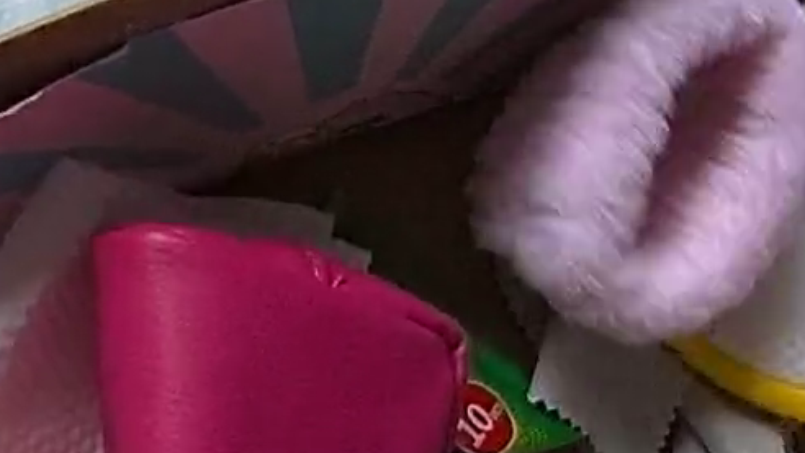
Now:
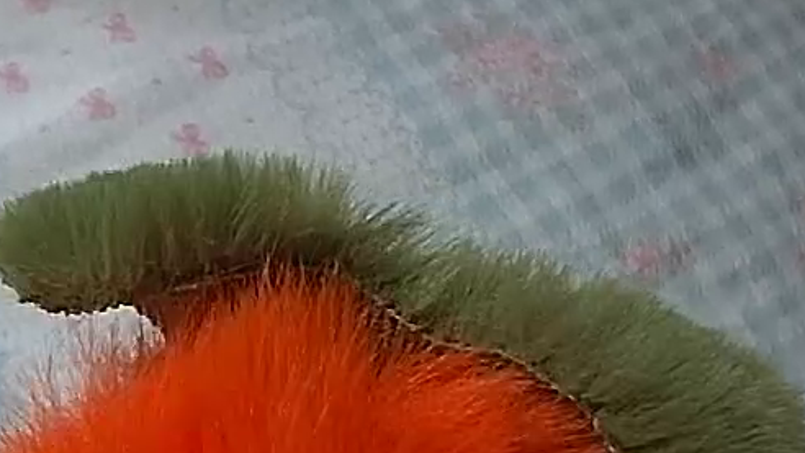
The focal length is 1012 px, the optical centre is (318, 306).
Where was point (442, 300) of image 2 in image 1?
moved
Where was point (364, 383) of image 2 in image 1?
moved
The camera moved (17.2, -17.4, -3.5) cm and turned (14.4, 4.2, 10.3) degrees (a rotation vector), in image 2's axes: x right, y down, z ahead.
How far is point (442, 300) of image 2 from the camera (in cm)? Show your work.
Same point in image 1: it moved, so can't triangulate
Estimated depth ~ 8.1 cm
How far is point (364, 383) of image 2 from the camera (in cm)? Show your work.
Same point in image 1: it moved, so can't triangulate
Estimated depth ~ 7.2 cm
